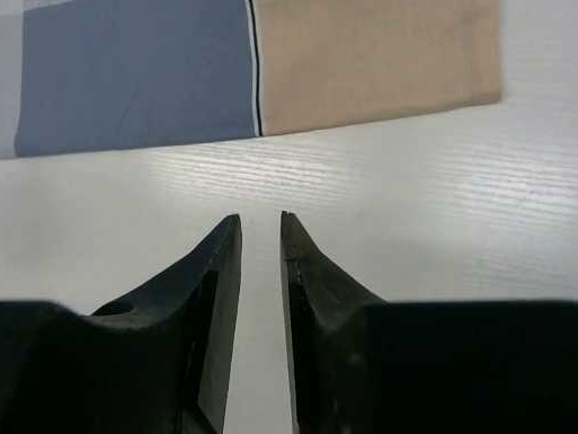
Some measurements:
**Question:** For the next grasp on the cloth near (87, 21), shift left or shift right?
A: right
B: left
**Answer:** B

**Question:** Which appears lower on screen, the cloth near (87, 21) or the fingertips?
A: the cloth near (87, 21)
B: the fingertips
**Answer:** B

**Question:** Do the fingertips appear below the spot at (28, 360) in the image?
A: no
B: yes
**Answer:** A

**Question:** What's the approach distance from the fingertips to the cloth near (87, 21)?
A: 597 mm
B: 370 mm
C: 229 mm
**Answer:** C

